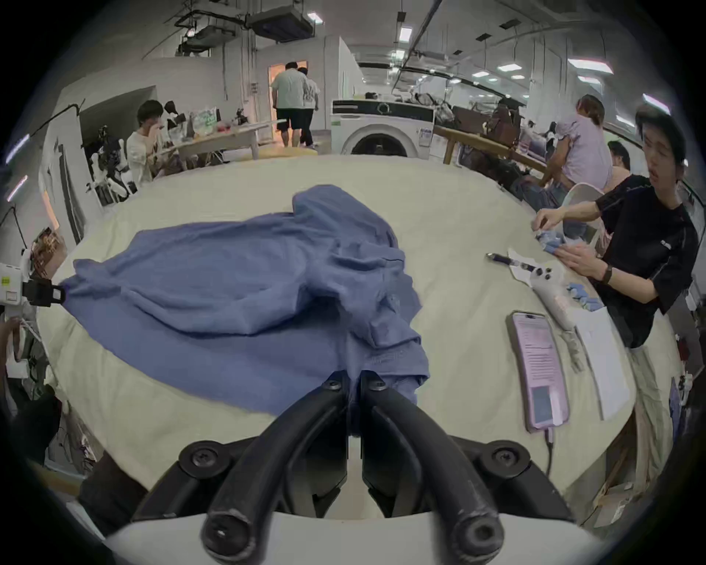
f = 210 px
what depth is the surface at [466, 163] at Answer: 167 centimeters
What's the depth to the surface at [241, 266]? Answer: 27 centimeters
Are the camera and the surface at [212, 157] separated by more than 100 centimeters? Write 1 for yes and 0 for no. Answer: 1
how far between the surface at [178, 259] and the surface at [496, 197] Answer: 91 centimeters
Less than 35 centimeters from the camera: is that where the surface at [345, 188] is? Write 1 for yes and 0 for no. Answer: 0
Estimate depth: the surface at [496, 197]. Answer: 59 centimeters
